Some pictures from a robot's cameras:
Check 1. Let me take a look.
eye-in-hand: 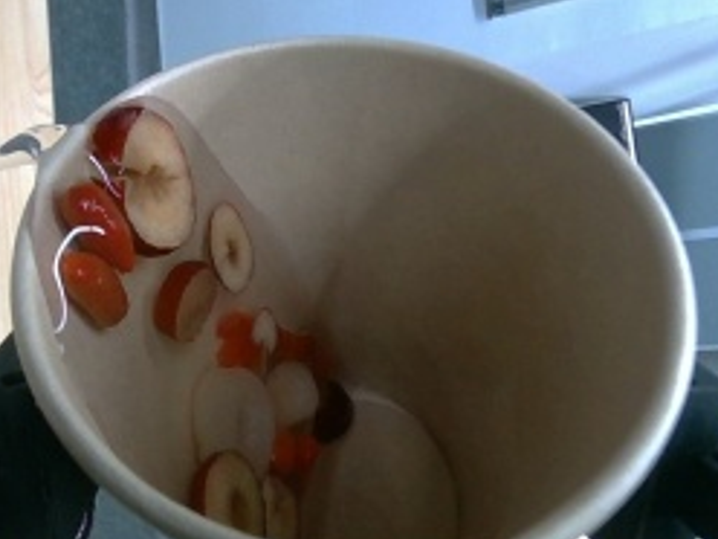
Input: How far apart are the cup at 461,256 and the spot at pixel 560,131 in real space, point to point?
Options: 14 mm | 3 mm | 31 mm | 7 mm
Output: 31 mm
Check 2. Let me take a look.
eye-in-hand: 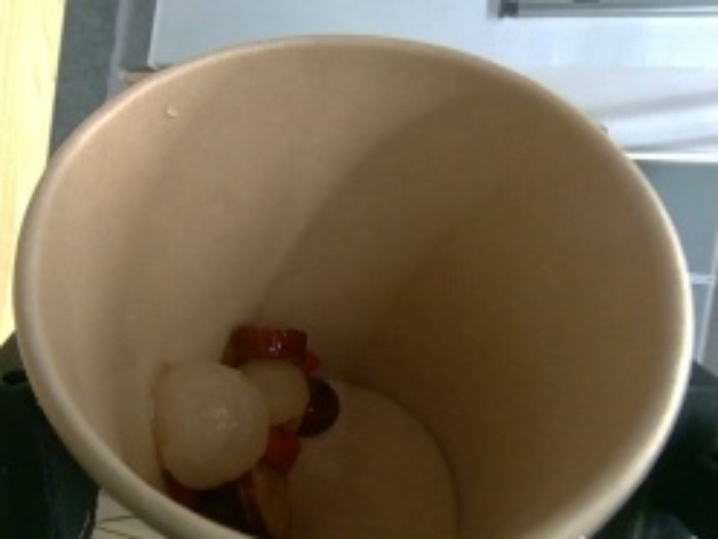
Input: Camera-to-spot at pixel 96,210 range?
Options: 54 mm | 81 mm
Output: 81 mm
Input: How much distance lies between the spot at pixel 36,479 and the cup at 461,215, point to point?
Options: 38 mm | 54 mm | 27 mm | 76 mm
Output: 76 mm
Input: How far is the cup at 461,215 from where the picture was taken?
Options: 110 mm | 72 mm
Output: 110 mm
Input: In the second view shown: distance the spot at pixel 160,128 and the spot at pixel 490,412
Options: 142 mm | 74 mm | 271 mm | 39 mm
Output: 74 mm
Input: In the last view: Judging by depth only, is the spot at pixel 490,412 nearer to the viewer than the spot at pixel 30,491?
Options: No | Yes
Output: No
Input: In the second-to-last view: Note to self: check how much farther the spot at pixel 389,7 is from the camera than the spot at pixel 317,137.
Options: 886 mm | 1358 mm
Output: 1358 mm
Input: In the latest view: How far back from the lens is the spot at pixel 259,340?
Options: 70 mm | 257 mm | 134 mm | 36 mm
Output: 134 mm
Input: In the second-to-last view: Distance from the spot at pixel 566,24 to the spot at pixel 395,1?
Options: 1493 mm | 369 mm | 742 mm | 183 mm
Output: 369 mm
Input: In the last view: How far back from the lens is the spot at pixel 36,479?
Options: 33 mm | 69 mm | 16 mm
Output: 69 mm
